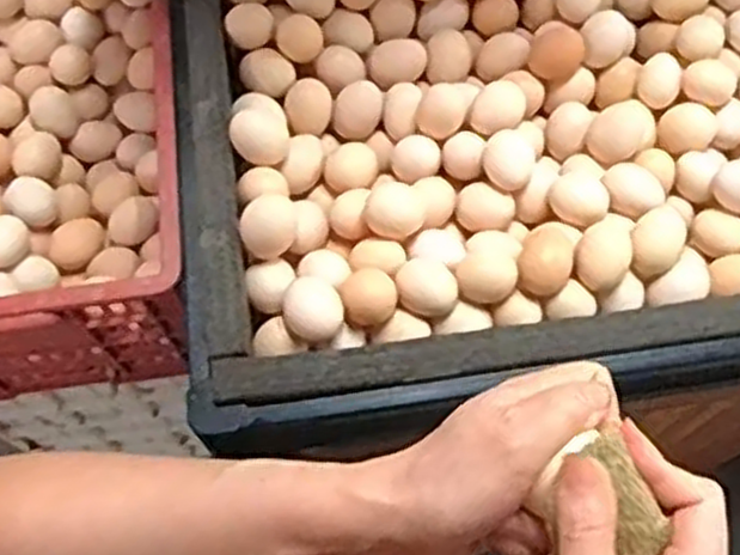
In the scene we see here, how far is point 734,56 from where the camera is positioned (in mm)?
803

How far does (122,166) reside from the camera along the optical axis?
0.91m

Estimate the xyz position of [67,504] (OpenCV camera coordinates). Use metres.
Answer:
(-0.132, 0.098, 0.424)

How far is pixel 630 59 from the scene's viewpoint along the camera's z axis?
81.9 cm

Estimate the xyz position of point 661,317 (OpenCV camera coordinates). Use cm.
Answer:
(22.5, 3.0, 70.3)

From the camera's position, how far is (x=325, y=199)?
31.34 inches

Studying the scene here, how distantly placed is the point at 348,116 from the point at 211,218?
0.16 metres

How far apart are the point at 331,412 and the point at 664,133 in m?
0.39

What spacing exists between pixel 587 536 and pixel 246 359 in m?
0.37

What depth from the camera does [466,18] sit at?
0.85 m

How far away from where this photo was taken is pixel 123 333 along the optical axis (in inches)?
32.86

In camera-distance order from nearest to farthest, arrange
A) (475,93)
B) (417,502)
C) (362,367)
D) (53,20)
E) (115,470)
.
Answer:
(417,502) < (115,470) < (362,367) < (475,93) < (53,20)

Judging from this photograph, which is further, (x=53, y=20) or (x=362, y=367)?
(x=53, y=20)

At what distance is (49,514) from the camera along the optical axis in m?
0.42

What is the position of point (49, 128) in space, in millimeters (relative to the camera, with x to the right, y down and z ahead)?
(-309, -145, 895)

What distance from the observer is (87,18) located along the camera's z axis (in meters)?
0.93

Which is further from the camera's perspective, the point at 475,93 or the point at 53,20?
the point at 53,20

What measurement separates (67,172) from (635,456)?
26.85 inches

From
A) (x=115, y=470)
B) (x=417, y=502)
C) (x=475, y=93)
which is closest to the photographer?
(x=417, y=502)

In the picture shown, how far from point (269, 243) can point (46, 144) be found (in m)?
0.30

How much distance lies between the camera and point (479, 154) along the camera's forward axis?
2.569 feet

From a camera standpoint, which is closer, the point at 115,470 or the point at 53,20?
the point at 115,470

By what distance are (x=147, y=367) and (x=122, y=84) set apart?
0.29 metres
